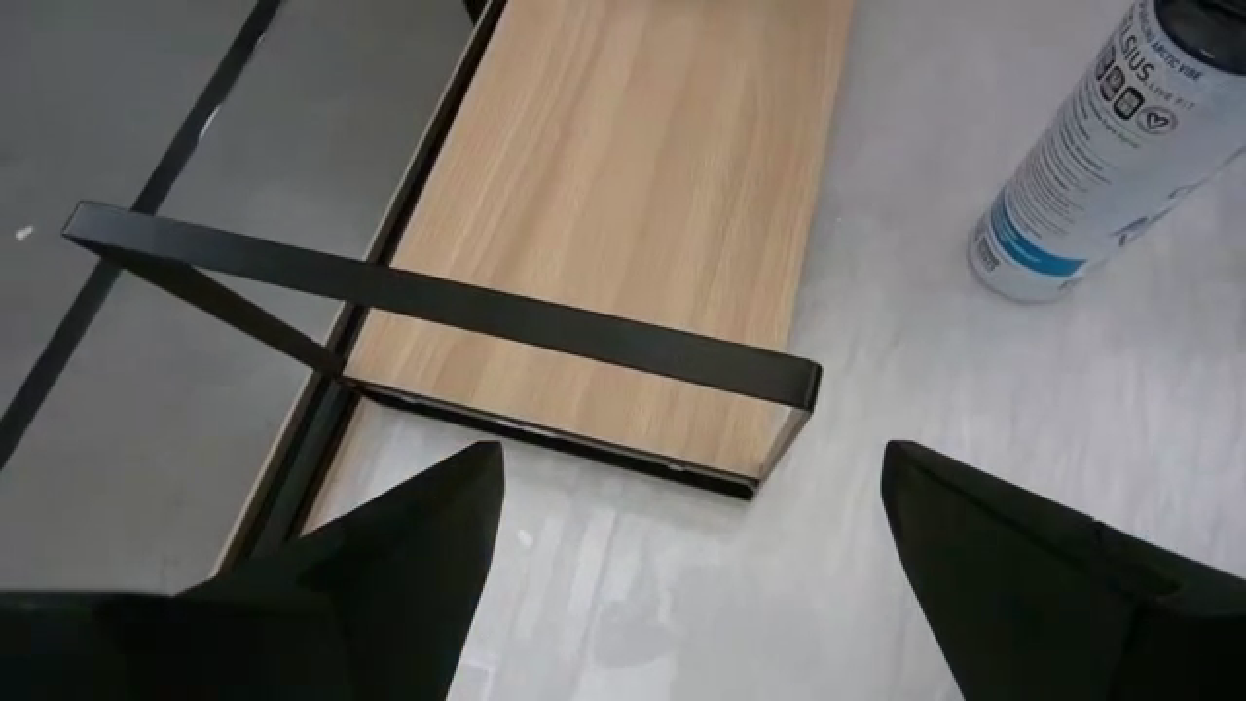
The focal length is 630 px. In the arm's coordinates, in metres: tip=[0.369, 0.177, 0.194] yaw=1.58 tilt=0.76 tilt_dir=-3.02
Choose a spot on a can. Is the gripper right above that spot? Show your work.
Can: pixel (1143, 135)
Where the gripper would land: (700, 565)
Offset right in the picture ≈ 0.153 m
Offset up in the picture ≈ 0.122 m
Picture right, in the arm's axes = (cos(yaw), sin(yaw)) = (cos(1.58), sin(1.58)) = (-0.009, 1.000)
Picture up, in the arm's axes = (-sin(yaw), cos(yaw)) = (-1.000, -0.009)
Move = offset right * picture right + offset up * picture up = 0.153 * (-0.009, 1.000) + 0.122 * (-1.000, -0.009) = (-0.123, 0.152) m
New position = tip + move = (0.369, 0.177) + (-0.123, 0.152) = (0.246, 0.329) m
Distance to move = sqrt((-0.123)^2 + 0.152^2) = 0.196 m
Lined up (within 0.02 m)? 0.196 >= 0.02, so no
